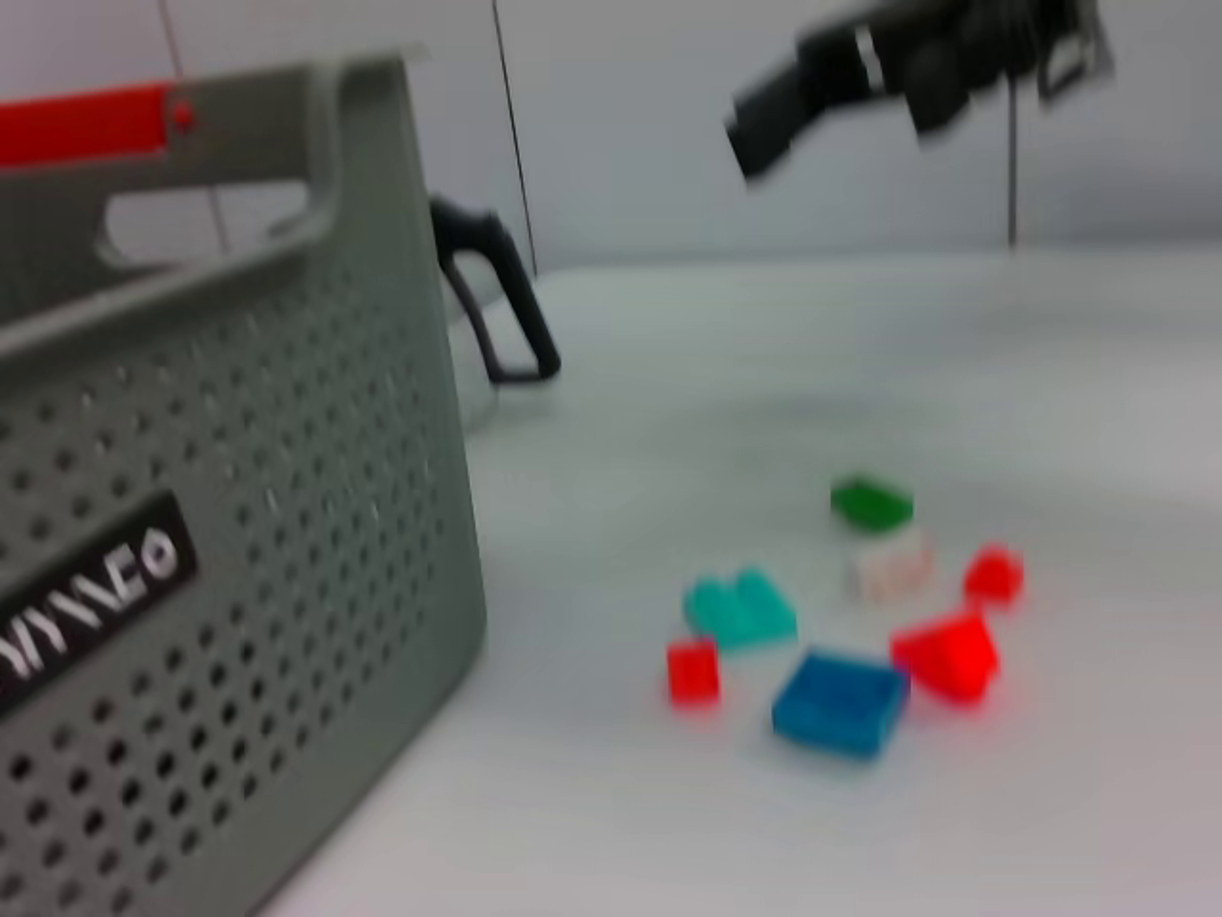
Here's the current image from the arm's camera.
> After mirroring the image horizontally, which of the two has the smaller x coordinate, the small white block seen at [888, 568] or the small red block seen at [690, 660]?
the small white block
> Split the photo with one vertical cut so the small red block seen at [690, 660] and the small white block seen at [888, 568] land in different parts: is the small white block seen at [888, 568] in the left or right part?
right
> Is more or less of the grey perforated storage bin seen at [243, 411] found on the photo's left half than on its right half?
more
